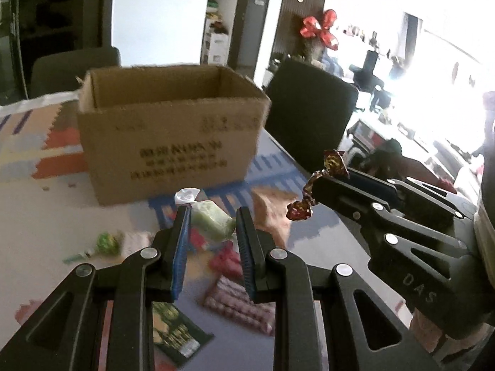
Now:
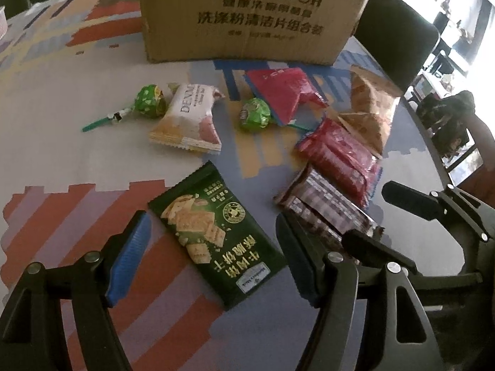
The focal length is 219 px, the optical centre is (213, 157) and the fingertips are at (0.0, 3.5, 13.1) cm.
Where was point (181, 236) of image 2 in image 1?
[148, 331]
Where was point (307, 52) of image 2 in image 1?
[219, 179]
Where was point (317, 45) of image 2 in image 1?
[226, 171]
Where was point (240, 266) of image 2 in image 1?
[180, 342]
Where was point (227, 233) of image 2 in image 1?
[169, 325]
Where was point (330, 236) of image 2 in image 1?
[240, 317]
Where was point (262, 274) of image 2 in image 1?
[195, 346]
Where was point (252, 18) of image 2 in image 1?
[169, 169]
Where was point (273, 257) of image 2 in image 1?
[201, 335]
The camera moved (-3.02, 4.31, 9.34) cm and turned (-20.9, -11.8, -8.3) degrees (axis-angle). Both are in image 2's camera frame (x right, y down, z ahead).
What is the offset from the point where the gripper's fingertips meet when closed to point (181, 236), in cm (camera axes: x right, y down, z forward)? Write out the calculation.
In image 1: (148, 331)
Lens distortion: too large to triangulate
Depth by eye ~ 12.5 cm
Right of the camera ~ -1.9 cm
Down from the camera ~ 4.8 cm
From the fingertips = (right, down, depth) - fingertips = (-1.9, 4.8, 12.5) - (0.0, 3.5, 13.1) = (-1.9, 1.3, -0.6) cm
Would the fingertips close on that exact spot? maybe
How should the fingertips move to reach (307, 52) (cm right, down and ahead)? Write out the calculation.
In image 1: (219, 179)
Lens distortion: too large to triangulate
Depth by eye ~ 21.8 cm
Right of the camera ~ 11.0 cm
Down from the camera ~ -12.2 cm
From the fingertips = (right, down, depth) - fingertips = (11.0, -12.2, 21.8) - (0.0, 3.5, 13.1) = (11.0, -15.7, 8.7) cm
Would the fingertips close on that exact spot? no
